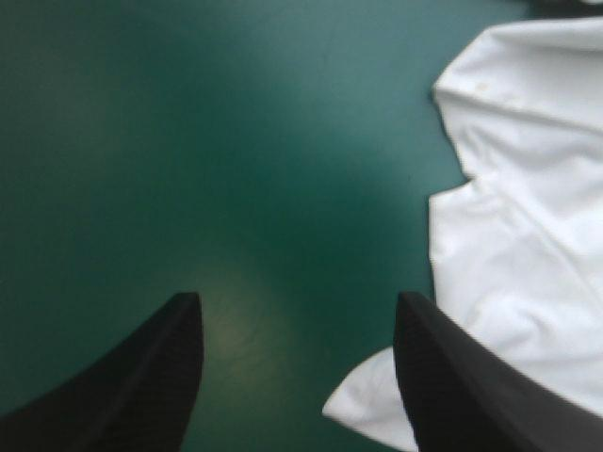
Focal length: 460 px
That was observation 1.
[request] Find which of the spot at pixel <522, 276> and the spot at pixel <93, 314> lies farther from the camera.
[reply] The spot at pixel <93, 314> is deeper.
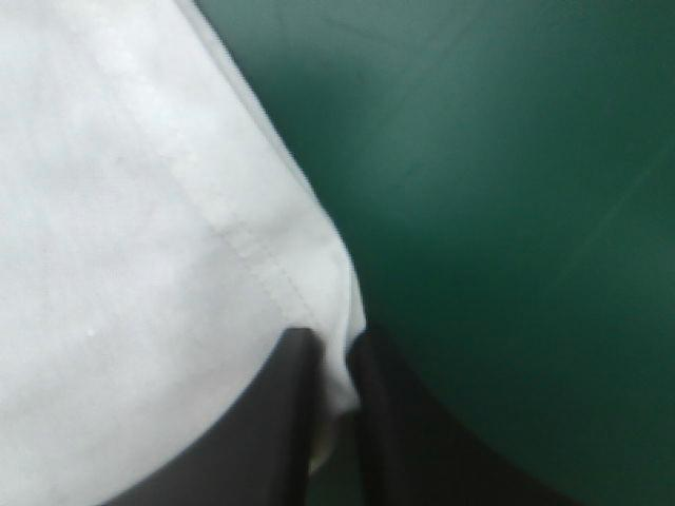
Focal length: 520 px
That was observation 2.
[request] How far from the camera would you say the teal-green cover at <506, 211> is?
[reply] 0.111 m or so.
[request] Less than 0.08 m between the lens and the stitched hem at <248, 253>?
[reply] no
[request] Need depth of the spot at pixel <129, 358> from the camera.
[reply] The spot at pixel <129, 358> sits about 0.110 m away.
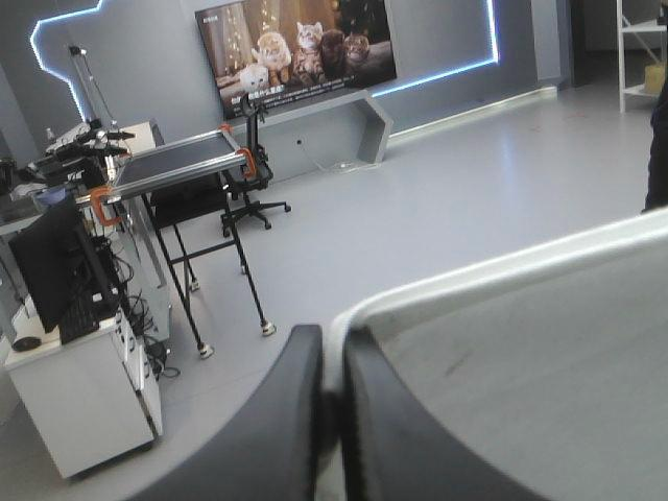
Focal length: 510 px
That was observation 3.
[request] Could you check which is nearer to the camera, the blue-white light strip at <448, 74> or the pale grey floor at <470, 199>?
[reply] The pale grey floor is in front.
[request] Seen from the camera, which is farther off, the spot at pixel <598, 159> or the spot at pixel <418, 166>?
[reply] The spot at pixel <418, 166> is deeper.
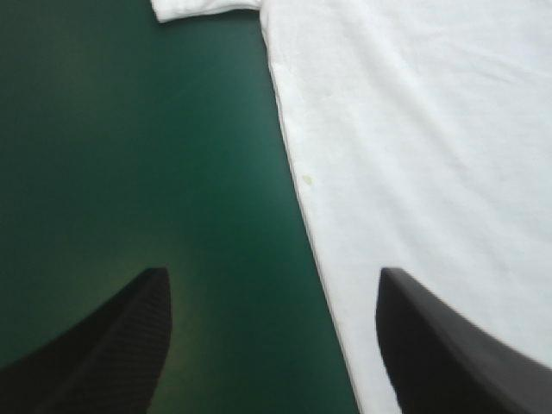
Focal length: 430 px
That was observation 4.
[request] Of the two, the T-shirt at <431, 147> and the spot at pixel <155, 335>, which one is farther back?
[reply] I think the T-shirt at <431, 147>.
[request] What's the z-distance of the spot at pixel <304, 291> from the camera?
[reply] I'd estimate 0.226 m.
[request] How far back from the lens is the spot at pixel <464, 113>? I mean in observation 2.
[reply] The depth is 0.106 m.
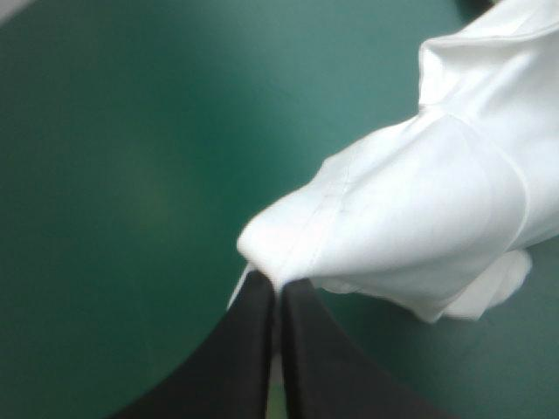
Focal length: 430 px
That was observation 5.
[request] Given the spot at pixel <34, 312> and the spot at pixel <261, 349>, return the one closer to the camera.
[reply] The spot at pixel <261, 349>, I think.
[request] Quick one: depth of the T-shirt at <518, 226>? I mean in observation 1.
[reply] The camera is 0.256 m from the T-shirt at <518, 226>.
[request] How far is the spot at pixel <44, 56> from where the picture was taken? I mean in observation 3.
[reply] Maybe 4.309 m.
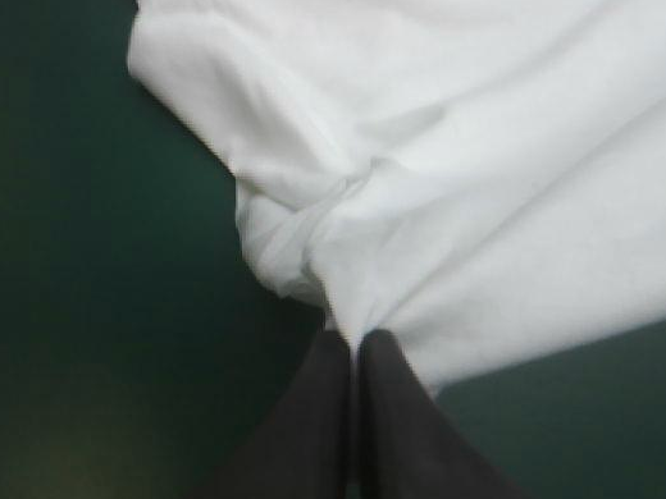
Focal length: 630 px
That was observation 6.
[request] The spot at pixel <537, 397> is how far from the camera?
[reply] The depth is 0.275 m.
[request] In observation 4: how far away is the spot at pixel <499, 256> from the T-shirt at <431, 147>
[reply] I'd say 0.065 m.
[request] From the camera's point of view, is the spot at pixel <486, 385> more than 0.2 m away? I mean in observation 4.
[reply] no
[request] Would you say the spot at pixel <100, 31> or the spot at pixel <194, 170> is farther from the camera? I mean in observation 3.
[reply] My answer is the spot at pixel <100, 31>.
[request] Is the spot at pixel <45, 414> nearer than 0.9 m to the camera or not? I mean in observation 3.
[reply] no
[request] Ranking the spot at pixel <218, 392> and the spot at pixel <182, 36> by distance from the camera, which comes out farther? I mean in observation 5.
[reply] I think the spot at pixel <182, 36>.
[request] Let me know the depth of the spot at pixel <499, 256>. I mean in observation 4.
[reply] I'd say 0.218 m.
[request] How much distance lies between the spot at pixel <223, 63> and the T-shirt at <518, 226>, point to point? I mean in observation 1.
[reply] It's about 0.193 m.
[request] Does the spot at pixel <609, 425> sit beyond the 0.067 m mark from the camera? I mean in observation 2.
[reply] yes
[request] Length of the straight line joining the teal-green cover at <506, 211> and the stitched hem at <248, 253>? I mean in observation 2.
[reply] 0.055 m
